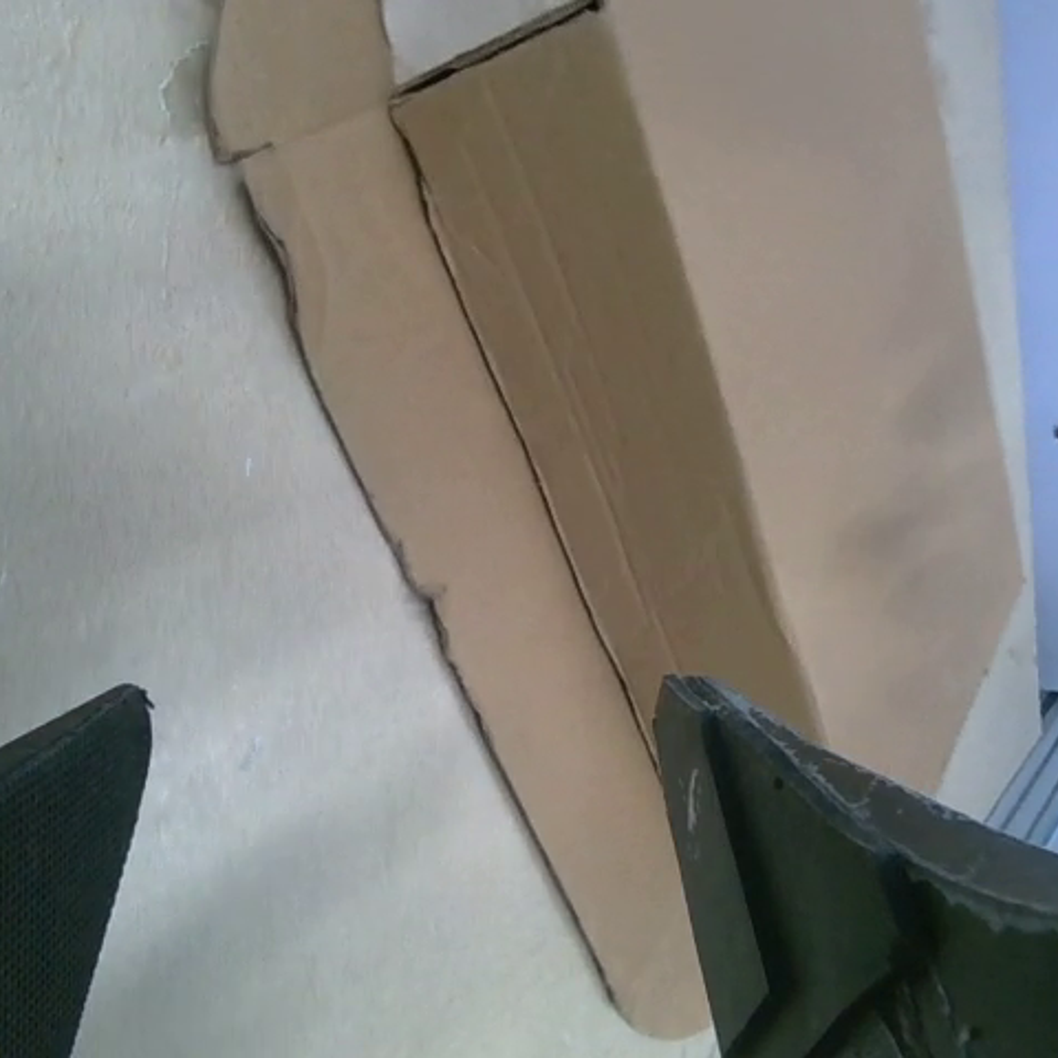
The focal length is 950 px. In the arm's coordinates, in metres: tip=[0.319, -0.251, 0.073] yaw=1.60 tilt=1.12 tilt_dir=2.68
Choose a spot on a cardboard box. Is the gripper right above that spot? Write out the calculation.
Cardboard box: pixel (618, 236)
Going straight down, the gripper lands at: (215, 672)
Gap right in the picture: about 0.062 m
Gap up in the picture: about 0.092 m
Picture right, in the arm's axes = (cos(yaw), sin(yaw)) = (cos(1.60), sin(1.60)) = (-0.029, 1.000)
Picture up, in the arm's axes = (-sin(yaw), cos(yaw)) = (-1.000, -0.029)
Move = gap right * picture right + gap up * picture up = 0.062 * (-0.029, 1.000) + 0.092 * (-1.000, -0.029) = (-0.094, 0.059) m
New position = tip + move = (0.319, -0.251) + (-0.094, 0.059) = (0.225, -0.192) m
Distance to move = sqrt((-0.094)^2 + 0.059^2) = 0.111 m
Lined up (within 0.02 m)? 0.111 >= 0.02, so no
